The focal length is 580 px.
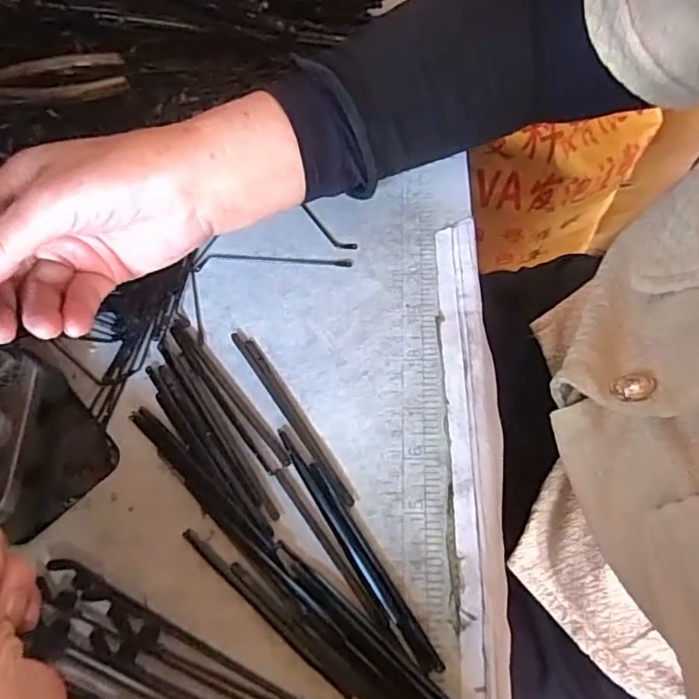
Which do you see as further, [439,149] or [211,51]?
[211,51]

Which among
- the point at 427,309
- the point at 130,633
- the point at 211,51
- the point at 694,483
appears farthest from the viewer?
the point at 211,51

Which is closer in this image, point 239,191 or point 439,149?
point 239,191

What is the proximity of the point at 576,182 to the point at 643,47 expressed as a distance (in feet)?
1.30

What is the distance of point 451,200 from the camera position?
1.095 ft

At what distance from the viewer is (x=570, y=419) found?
26.7 centimetres

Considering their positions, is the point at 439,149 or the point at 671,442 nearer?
the point at 671,442

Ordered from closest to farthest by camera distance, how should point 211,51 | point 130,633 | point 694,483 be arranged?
point 694,483, point 130,633, point 211,51

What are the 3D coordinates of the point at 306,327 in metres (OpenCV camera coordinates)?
(-0.023, -0.012, 0.308)

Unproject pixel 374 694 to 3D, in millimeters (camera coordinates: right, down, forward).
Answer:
(10, 141, 239)

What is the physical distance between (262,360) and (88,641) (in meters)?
0.15

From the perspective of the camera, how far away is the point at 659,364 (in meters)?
0.25

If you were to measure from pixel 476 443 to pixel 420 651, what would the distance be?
0.303 ft

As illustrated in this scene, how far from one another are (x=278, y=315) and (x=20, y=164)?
0.14 m

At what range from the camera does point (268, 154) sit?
0.27 meters

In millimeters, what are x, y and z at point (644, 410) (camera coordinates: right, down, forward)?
(122, 25, 241)

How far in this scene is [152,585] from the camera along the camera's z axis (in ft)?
0.86

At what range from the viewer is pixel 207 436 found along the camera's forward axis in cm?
28.5

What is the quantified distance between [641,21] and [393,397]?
200 mm

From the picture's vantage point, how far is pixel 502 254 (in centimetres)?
74.6

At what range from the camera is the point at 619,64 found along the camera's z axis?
0.28 m

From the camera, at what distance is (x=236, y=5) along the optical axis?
1.217 feet

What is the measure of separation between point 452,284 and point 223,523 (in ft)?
0.55
